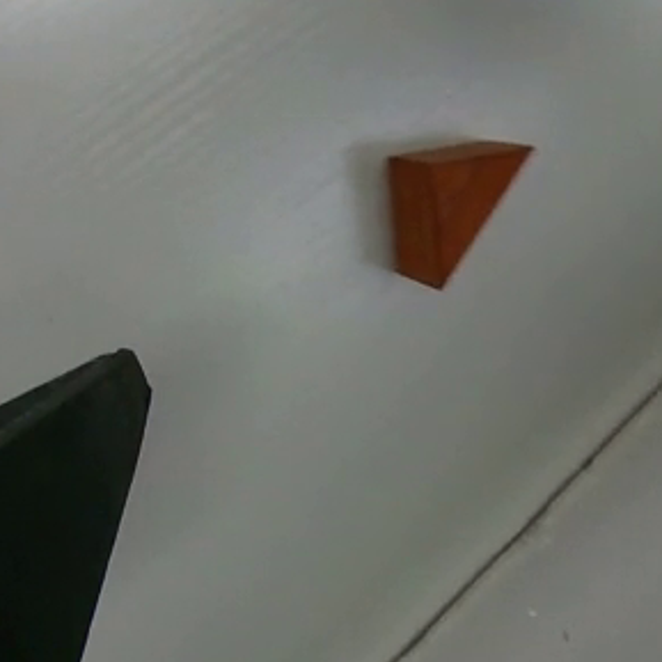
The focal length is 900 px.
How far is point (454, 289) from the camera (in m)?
0.328
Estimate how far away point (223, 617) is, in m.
0.302
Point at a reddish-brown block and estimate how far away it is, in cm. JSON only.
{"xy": [450, 188], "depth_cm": 28.5}
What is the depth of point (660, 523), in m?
0.408
